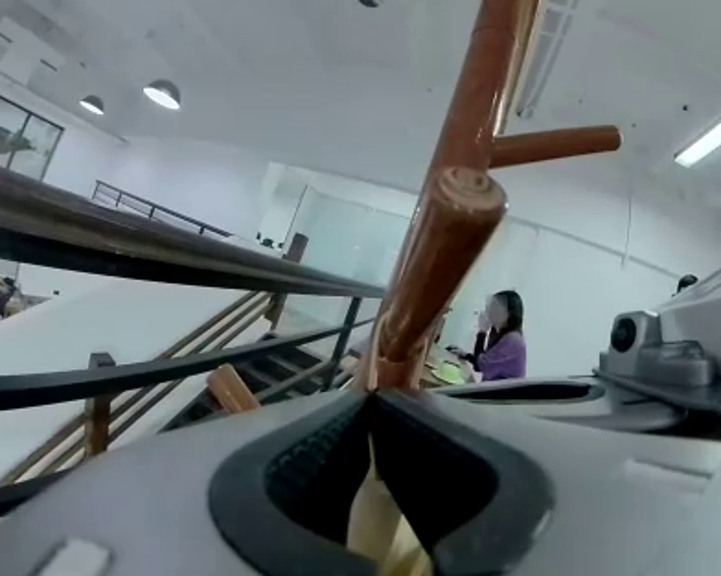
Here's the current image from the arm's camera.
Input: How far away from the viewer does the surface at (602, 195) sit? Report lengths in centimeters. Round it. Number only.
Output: 233
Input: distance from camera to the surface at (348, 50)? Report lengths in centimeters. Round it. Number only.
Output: 263
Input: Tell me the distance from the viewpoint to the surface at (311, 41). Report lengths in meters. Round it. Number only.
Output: 2.61
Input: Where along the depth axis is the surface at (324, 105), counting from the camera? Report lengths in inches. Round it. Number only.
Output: 123
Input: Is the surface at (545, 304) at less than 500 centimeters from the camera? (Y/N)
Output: Y
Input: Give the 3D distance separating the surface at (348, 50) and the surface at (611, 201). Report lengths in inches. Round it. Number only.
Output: 140
